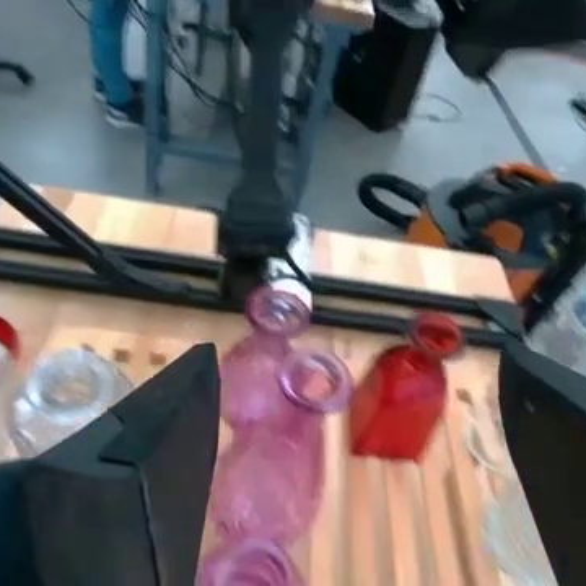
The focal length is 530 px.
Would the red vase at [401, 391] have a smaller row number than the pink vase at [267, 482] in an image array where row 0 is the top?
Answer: Yes
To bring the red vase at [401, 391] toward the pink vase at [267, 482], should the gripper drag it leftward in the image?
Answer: Yes
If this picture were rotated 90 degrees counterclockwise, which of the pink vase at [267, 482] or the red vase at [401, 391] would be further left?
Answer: The red vase
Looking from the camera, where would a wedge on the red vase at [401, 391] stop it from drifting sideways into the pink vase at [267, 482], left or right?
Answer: Left
